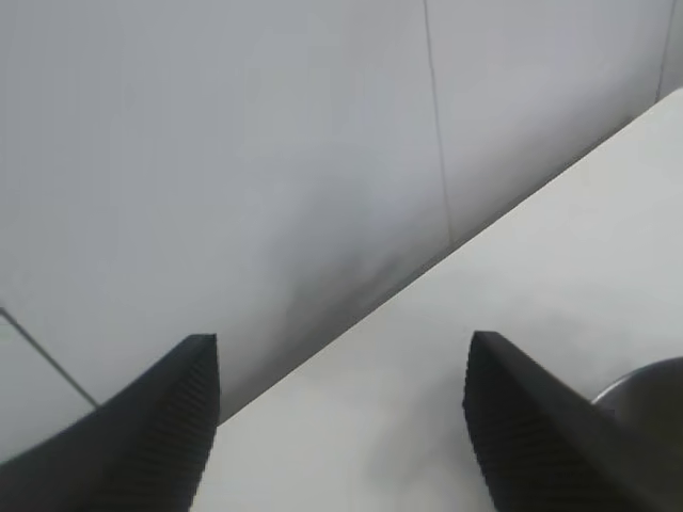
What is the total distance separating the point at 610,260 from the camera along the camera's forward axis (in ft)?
1.615

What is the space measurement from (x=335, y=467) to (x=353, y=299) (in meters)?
0.224

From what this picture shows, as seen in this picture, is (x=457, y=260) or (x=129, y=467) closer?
(x=129, y=467)

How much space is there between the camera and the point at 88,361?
0.431 meters

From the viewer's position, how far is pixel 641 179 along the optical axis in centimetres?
55.9

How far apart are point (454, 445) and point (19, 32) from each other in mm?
373

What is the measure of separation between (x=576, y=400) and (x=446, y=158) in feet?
1.655

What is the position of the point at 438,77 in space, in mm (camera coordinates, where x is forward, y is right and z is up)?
(515, 82, 150)

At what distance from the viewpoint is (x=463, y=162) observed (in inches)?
23.66

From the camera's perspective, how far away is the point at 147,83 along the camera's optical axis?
35.7 centimetres

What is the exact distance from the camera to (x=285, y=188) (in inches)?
18.34

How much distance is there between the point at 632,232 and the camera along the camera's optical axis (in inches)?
20.18

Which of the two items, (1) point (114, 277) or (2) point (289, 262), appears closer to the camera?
(1) point (114, 277)

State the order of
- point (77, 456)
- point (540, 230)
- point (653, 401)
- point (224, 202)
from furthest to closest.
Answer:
point (540, 230) > point (224, 202) > point (653, 401) > point (77, 456)

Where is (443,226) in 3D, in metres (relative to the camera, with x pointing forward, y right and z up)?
(0.636, 0.108, 0.015)

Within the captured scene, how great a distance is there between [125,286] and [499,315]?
302 millimetres

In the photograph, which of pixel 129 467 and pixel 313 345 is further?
pixel 313 345

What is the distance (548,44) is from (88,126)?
461 mm

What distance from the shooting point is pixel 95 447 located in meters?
0.076

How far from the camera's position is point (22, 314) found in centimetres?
38.1

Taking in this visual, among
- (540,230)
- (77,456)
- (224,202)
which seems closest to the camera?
(77,456)

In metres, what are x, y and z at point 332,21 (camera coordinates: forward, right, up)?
(0.418, -0.013, 0.163)

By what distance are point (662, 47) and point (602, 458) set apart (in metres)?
0.815
